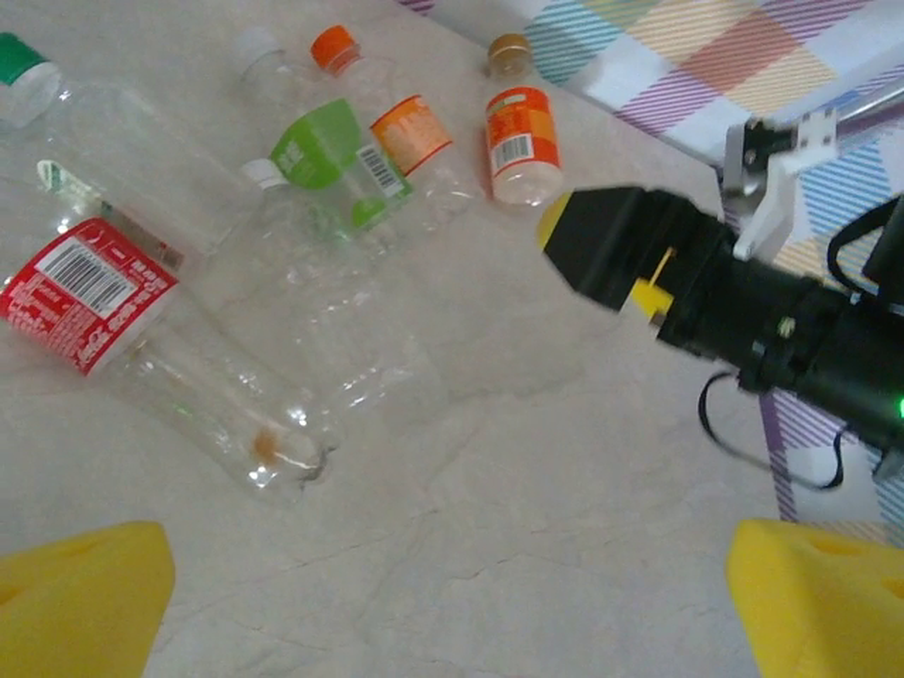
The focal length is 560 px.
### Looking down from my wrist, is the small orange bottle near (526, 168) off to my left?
No.

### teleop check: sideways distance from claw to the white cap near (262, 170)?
10.9 cm to the left.

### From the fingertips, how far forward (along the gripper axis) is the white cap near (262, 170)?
27.5 cm.

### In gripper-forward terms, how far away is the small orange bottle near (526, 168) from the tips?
39.1 cm.

